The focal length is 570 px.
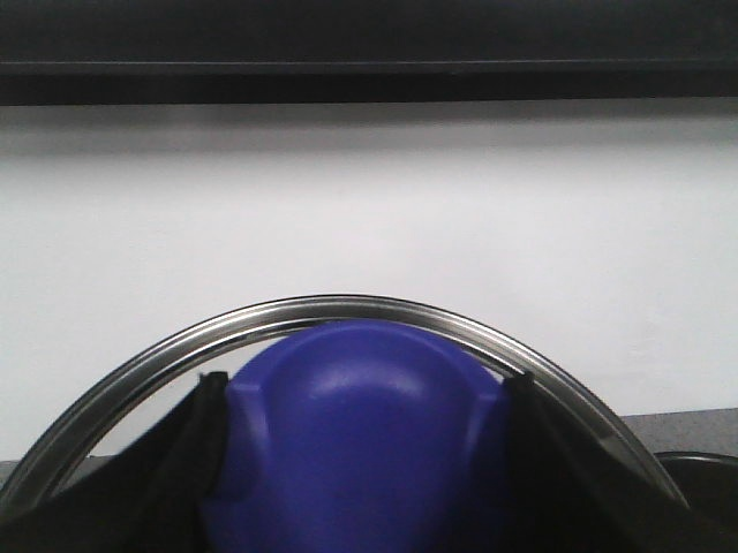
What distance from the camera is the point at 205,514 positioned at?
0.307 feet

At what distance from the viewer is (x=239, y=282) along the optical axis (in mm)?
428

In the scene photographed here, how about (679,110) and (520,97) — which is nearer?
(520,97)

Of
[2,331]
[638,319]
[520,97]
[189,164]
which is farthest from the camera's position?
[638,319]

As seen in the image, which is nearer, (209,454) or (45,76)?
(209,454)

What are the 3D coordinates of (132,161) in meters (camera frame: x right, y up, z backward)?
(-0.159, 0.061, -0.383)

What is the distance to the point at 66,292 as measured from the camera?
416 mm

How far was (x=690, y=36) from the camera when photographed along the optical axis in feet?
1.096

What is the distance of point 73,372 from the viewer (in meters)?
0.447

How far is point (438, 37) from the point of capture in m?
0.318

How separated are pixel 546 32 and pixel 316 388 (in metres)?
0.285

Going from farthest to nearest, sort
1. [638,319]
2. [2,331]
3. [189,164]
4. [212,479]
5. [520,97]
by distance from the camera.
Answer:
[638,319] > [2,331] > [189,164] > [520,97] > [212,479]

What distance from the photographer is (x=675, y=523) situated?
0.068 m

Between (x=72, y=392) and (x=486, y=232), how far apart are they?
1.143 ft

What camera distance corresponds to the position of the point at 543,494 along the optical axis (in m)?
0.103

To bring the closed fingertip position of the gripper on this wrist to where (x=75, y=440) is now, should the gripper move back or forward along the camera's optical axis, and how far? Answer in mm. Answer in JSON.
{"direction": "forward", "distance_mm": 39}

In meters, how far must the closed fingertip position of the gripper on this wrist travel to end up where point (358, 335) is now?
0.016

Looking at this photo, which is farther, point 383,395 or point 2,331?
point 2,331

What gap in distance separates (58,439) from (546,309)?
385 millimetres

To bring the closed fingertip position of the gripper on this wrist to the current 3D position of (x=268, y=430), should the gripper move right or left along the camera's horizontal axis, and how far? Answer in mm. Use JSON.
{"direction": "left", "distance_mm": 18}

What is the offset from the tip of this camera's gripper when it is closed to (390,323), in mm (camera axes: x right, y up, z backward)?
(5, 18, -7)

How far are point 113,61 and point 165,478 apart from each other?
26.3cm

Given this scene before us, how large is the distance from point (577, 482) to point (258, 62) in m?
0.266

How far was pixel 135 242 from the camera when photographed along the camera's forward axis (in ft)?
1.332

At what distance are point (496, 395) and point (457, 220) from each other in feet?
1.057

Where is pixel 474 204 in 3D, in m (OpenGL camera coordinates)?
(0.078, 0.037, -0.422)

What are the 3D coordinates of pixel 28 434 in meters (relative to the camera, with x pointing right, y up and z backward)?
(-0.278, -0.148, -0.468)
